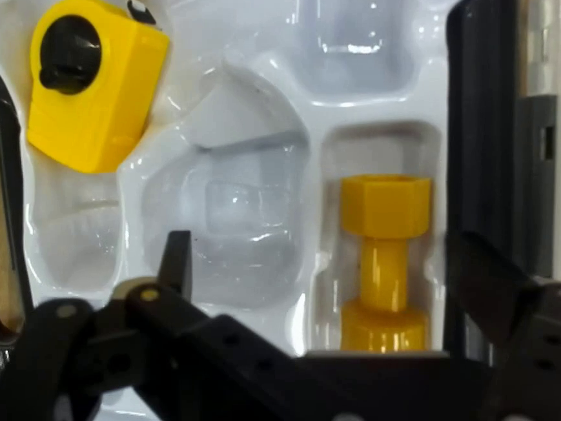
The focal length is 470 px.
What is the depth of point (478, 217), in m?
0.166
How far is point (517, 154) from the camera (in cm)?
15.5
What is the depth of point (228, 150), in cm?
17.9
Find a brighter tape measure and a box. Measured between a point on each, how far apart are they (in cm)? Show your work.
Brighter tape measure: pixel (120, 92), depth ≈ 16.4 cm
Box: pixel (485, 118), depth ≈ 16.1 cm
Difference in the image plane ≈ 12.5 cm
Depth difference = 16.4 − 16.1 = 0.3 cm
Total distance = √(difference in the image plane² + depth difference²) = √(12.5² + 0.3²) = 12.5 cm
